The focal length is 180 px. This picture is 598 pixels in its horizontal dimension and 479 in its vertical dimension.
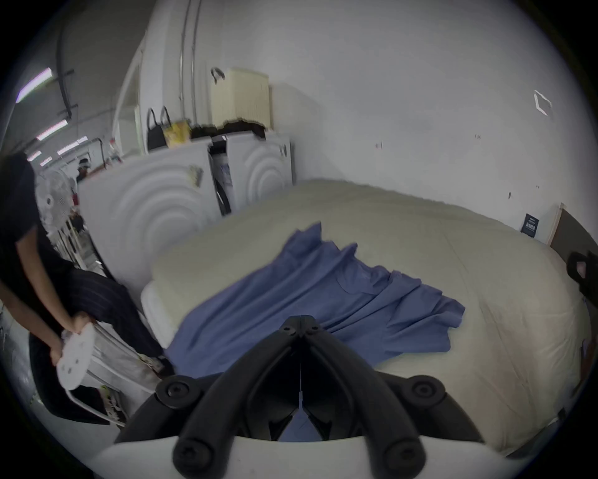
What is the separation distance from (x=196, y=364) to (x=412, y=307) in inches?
15.31

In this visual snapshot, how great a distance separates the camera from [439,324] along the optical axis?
0.747 feet

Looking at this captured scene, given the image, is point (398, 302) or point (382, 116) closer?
point (398, 302)

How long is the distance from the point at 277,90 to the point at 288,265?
4.548 feet

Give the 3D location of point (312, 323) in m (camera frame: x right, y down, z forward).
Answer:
(0.008, 0.049, 0.097)

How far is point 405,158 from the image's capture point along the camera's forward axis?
896 mm

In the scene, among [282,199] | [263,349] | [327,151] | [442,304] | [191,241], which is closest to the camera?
[263,349]

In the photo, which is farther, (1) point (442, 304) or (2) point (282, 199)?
(2) point (282, 199)

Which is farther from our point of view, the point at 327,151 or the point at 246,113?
the point at 327,151

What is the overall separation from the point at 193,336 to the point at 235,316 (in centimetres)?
8.9

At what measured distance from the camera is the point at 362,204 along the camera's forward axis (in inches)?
28.44

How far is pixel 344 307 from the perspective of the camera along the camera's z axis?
1.003ft

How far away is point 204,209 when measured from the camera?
0.682 meters

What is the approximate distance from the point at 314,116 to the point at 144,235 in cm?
121.7

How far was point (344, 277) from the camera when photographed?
370 millimetres

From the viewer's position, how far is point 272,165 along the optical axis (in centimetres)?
102.4

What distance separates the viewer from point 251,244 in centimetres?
48.8

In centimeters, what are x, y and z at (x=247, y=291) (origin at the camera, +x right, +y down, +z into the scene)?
(-10.0, 9.8, 32.2)

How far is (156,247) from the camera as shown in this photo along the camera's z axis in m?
0.530

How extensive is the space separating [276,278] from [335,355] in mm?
296

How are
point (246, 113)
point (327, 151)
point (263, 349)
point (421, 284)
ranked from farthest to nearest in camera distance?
point (327, 151)
point (246, 113)
point (421, 284)
point (263, 349)

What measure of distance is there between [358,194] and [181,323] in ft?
2.831

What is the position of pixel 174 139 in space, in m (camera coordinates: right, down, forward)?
(-0.480, -0.386, 0.498)
